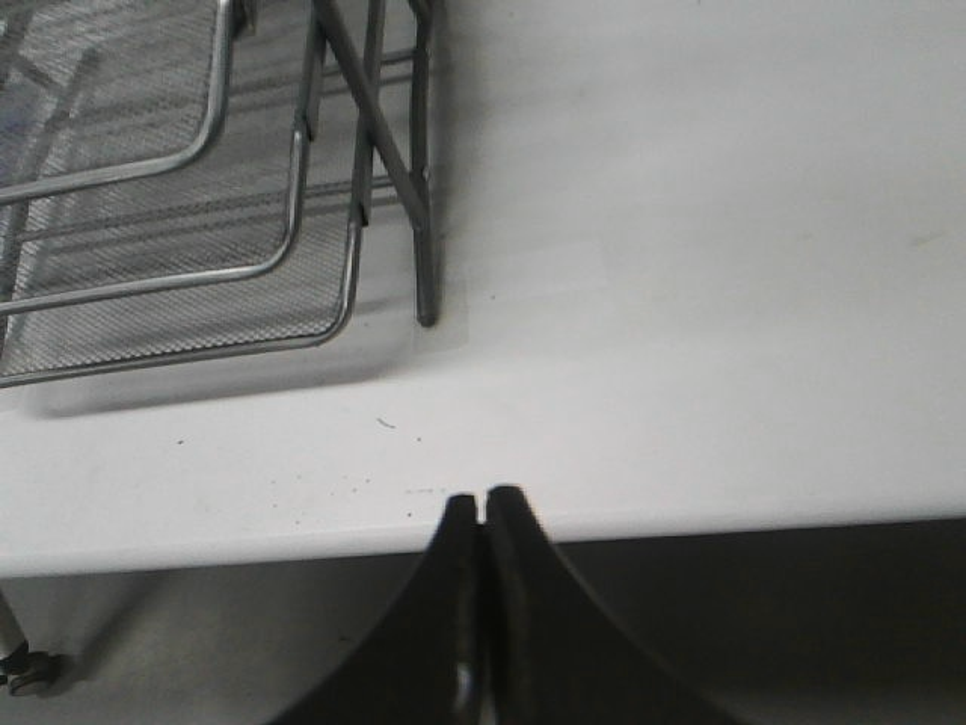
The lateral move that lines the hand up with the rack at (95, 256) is 25 cm left.
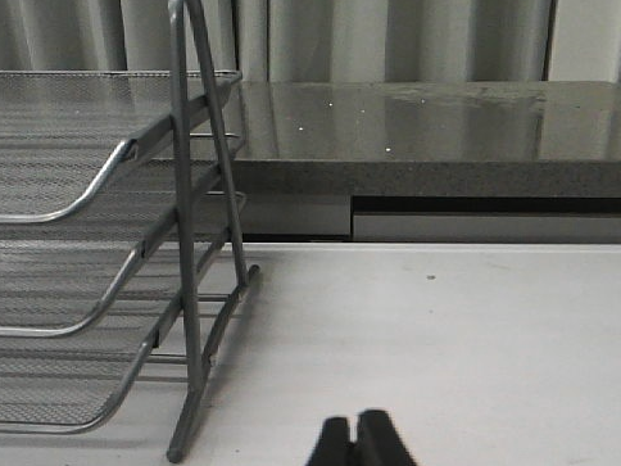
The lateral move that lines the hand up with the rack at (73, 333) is 15 cm left.
